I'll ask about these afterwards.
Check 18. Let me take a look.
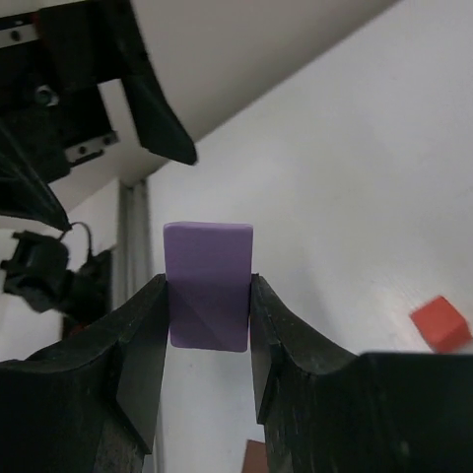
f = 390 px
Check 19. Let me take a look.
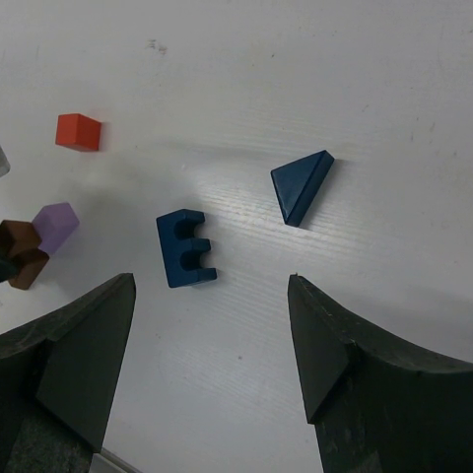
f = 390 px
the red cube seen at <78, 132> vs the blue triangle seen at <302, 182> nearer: the blue triangle
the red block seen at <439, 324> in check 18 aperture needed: 3.3cm
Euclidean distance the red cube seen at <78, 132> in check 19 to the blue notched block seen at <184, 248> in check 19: 16.6cm
